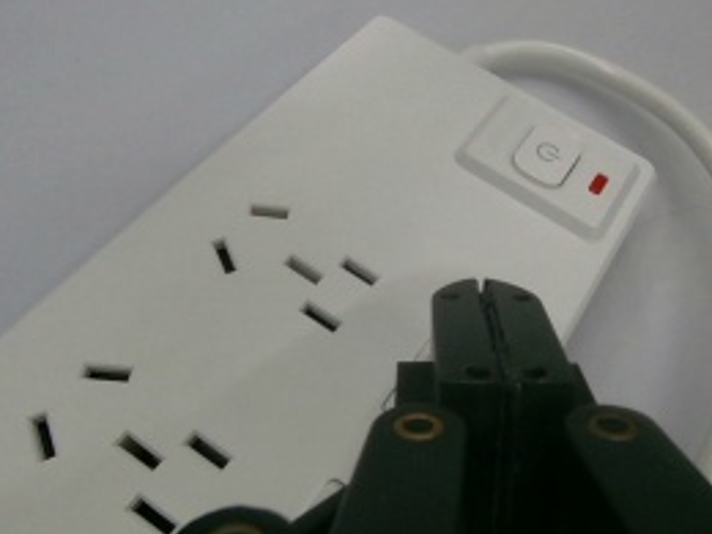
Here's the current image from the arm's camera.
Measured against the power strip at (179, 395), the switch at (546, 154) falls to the right in the image.
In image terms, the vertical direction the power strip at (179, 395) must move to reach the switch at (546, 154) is up.
